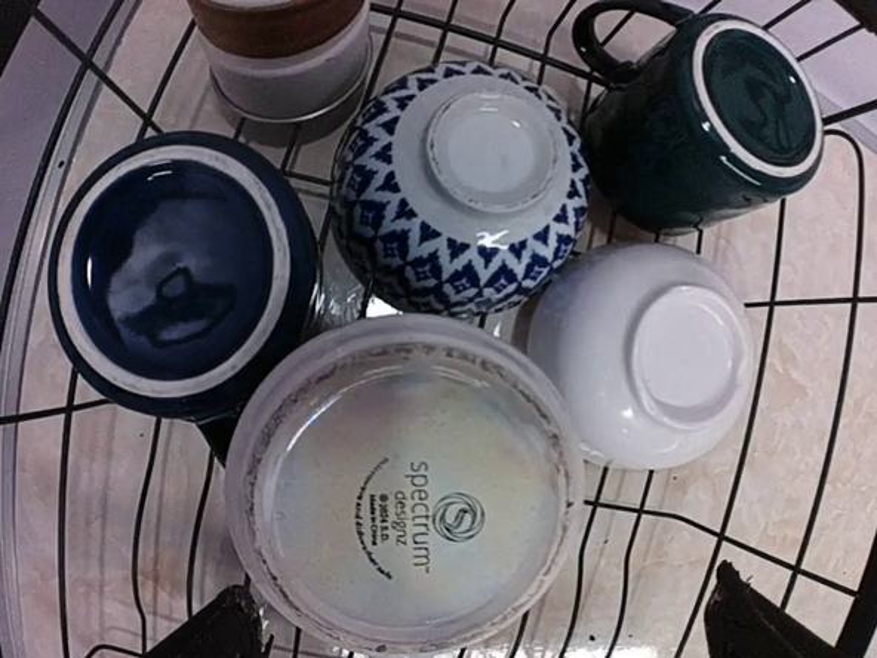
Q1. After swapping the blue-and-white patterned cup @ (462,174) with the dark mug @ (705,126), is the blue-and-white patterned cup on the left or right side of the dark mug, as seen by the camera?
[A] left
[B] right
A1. [B]

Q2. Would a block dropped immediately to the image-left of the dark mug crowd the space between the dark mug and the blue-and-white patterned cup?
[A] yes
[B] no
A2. [A]

